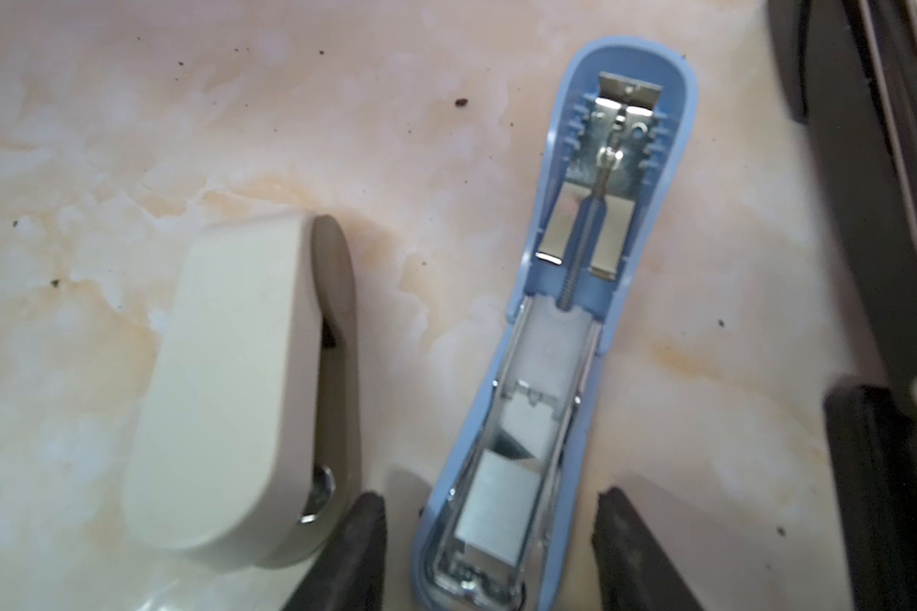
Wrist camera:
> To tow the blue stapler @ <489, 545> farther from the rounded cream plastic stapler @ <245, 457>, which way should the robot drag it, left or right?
right
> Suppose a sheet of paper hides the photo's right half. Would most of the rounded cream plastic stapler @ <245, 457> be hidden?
no
